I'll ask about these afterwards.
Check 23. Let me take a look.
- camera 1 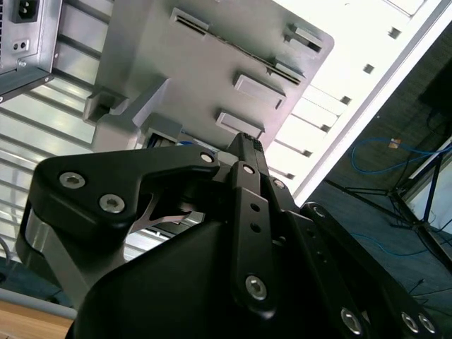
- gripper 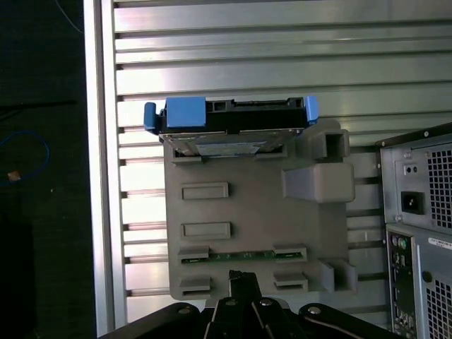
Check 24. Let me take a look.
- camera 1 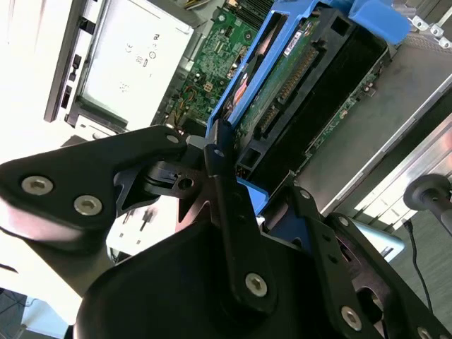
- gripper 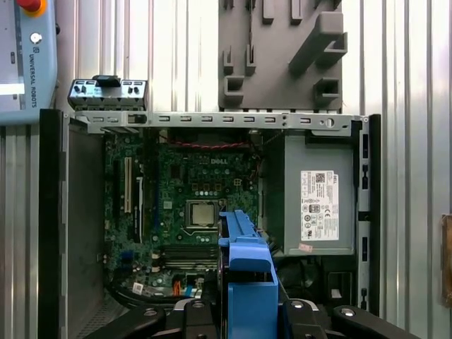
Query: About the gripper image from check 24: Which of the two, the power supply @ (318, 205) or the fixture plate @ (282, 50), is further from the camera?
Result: fixture plate
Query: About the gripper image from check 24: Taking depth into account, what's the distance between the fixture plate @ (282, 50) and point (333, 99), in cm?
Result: 11.7
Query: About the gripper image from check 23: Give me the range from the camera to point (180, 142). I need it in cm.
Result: 22.1
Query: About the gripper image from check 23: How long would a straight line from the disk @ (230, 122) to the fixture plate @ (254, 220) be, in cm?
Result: 17.4
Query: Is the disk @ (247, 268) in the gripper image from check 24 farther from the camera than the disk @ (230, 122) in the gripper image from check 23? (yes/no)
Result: no
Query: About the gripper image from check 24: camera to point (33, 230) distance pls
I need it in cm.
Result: 45.3
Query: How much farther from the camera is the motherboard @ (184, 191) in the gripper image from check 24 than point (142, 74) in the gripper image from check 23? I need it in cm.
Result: 9.6
